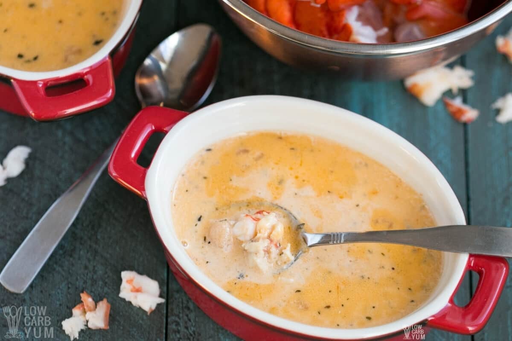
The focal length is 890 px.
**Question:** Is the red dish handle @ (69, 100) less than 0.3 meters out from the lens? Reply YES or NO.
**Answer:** NO

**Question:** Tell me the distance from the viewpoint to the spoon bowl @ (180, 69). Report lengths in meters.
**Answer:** 0.561 meters

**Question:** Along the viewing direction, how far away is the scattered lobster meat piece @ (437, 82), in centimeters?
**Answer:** 57.5 centimeters

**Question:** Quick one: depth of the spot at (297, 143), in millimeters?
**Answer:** 508 millimeters

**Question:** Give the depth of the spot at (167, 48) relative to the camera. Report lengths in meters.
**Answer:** 0.562 meters

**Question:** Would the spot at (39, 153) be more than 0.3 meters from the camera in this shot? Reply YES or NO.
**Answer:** YES

